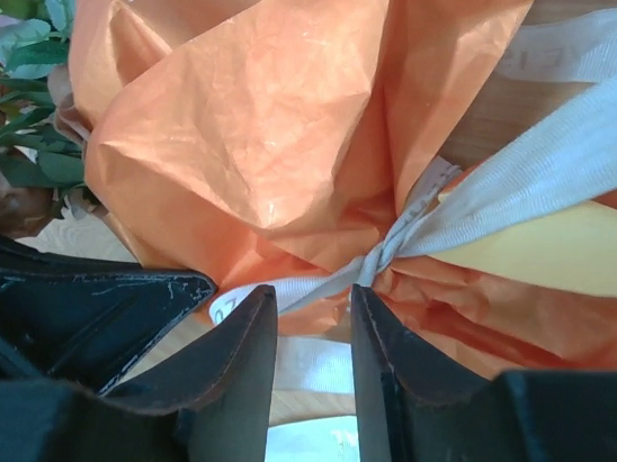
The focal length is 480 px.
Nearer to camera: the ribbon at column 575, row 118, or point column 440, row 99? The ribbon at column 575, row 118.
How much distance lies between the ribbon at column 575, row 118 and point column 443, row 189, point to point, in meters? About 0.053 meters.
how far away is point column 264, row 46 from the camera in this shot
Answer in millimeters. About 139 millimeters.
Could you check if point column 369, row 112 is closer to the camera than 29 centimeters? Yes.
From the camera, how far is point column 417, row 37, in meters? About 0.140 meters.
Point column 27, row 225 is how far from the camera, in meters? About 0.239 meters.
